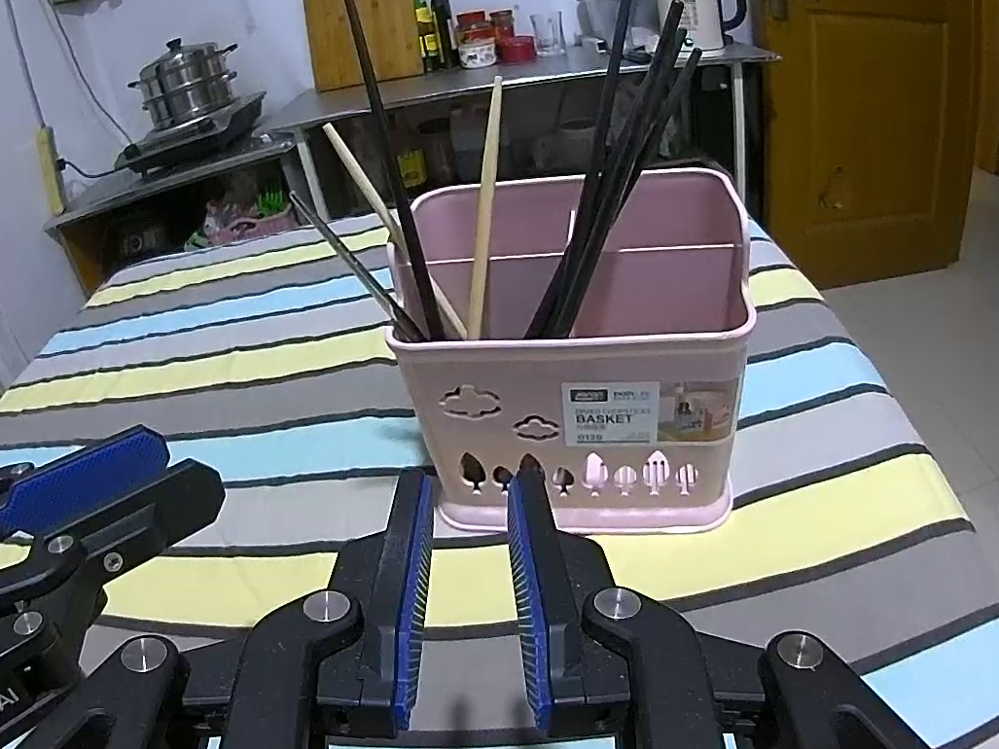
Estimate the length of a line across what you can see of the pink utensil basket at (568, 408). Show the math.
Actual span ≈ 13.7 cm
Opposite edges: (394, 354), (746, 349)
Span in the image = √((746 - 394)² + (354 - 349)²) = 352 px
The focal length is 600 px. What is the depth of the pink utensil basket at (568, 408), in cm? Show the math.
Distance from the camera = focal length · actual span / span in the image = 600 · 13.7 / 352 = 23.4 cm
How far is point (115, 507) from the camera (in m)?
0.123
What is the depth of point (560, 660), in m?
0.071
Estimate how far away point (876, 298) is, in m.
1.484
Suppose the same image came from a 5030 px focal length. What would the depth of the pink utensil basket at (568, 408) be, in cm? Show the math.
Distance from the camera = focal length · actual span / span in the image = 5030 · 13.7 / 352 = 195.8 cm
